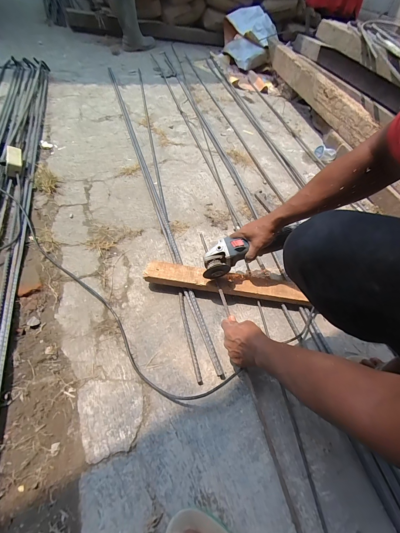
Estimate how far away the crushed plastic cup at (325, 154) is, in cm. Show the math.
Endpoints: (315, 148), (335, 158)
Physical size ≈ 10.7 cm
Apparent size = √((335 − 315)² + (158 − 148)²) = 22 px
Focal length ≈ 240 px
Depth = focal length × physical size ÷ apparent size = 240 × 10.7 ÷ 22 = 116.7 cm
